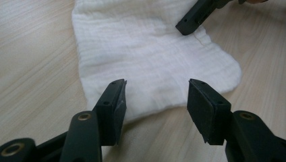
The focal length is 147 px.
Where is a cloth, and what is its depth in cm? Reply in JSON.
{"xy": [148, 53], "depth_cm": 15.0}
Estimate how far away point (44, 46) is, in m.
0.142
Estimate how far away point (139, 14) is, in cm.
16.3
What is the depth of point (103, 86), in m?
0.117
